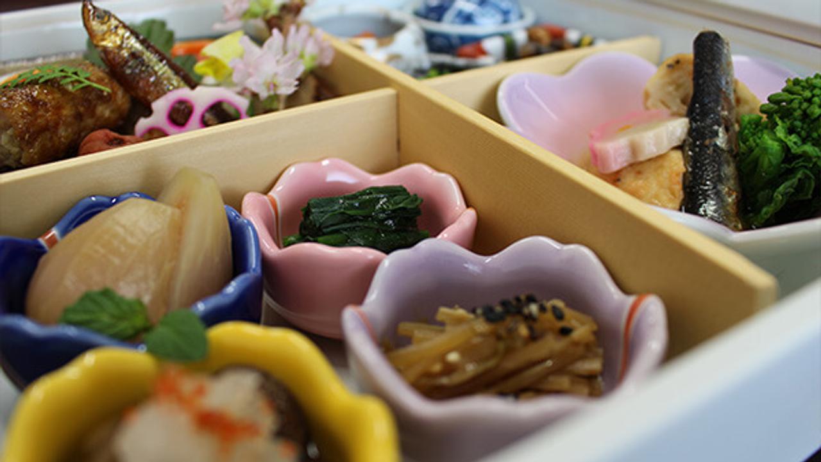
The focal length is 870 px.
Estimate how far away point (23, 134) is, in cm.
23.0
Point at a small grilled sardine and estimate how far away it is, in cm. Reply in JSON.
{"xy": [712, 134], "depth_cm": 23.7}
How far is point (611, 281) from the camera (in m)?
0.184
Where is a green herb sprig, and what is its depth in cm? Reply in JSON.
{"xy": [136, 321], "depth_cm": 17.2}
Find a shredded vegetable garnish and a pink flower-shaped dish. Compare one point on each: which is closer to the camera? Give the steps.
Shredded vegetable garnish: at (503, 350), depth ≈ 17.2 cm
Pink flower-shaped dish: at (598, 96), depth ≈ 29.7 cm
Comparison: 17.2 < 29.7
Closer to the camera: shredded vegetable garnish
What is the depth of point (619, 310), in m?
0.179
